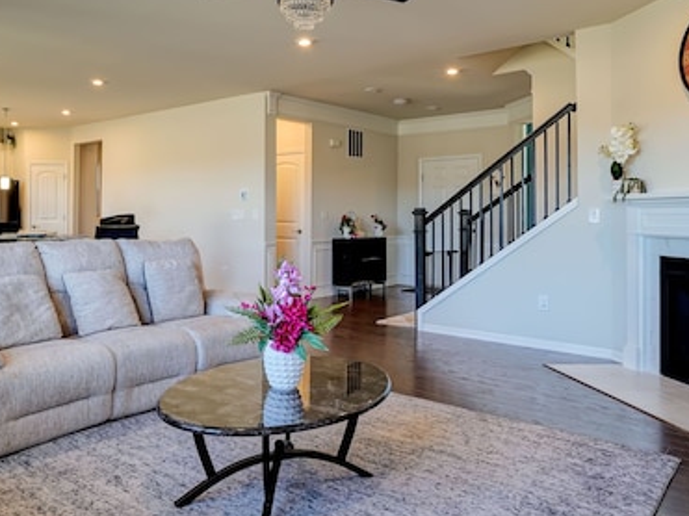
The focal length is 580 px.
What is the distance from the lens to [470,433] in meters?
3.25

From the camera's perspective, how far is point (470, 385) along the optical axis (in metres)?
4.24

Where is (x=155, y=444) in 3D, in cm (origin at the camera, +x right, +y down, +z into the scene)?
(-98, 96, 292)

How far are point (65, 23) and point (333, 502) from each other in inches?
166

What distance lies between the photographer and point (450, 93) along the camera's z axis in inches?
310

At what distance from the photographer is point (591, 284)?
5.14 metres

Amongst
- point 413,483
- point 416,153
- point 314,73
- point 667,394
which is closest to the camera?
point 413,483

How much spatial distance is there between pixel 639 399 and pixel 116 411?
325 cm

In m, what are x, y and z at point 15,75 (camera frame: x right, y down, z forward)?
(-3.66, -2.04, 6.10)

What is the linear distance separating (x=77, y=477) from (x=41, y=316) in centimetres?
110

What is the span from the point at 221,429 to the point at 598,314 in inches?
159

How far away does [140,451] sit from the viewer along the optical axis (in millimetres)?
2826

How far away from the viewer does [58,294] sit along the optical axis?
3522 millimetres

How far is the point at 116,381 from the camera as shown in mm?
3132

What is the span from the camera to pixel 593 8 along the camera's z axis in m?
4.59

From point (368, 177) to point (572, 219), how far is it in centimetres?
452

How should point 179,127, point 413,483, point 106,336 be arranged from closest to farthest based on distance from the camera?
point 413,483
point 106,336
point 179,127

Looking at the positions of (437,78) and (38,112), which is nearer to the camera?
(437,78)

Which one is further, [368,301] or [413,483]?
[368,301]

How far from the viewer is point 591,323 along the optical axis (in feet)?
16.9

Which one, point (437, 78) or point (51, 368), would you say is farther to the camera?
point (437, 78)

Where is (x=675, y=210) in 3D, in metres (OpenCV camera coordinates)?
(2.27, -0.33, 4.31)

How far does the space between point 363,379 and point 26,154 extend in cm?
963
